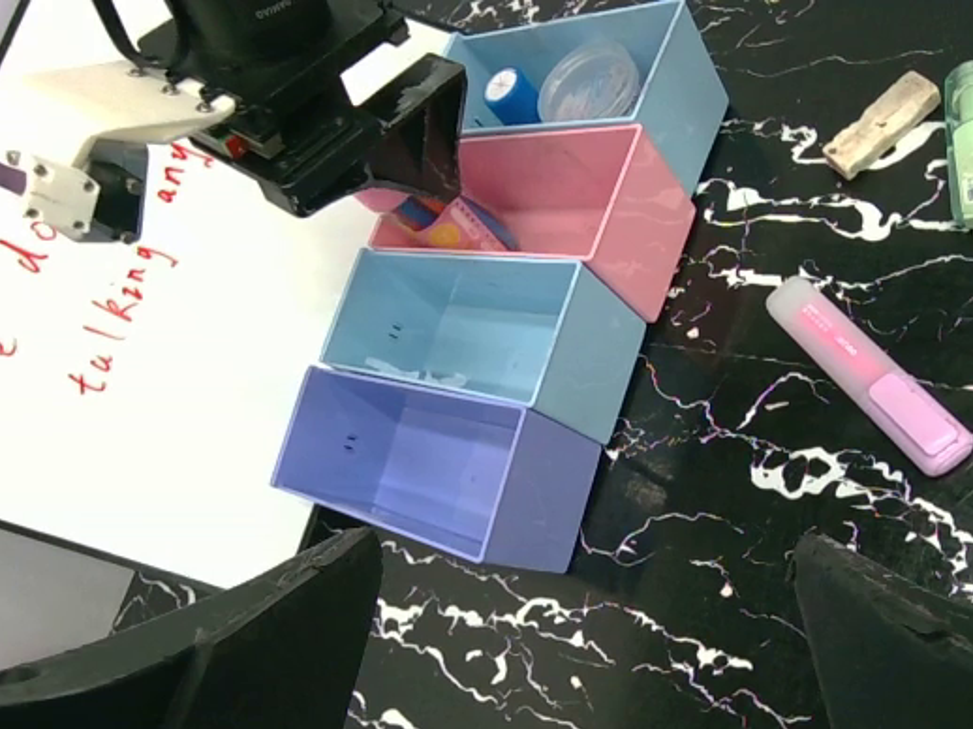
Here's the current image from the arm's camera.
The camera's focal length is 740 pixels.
With 50 centimetres more along my pointing direction, would I still be short of the light blue end bin @ x=694, y=102? Reply YES or NO.
Answer:
NO.
left or right of the jaws: the light blue end bin @ x=694, y=102
Answer:
Right.
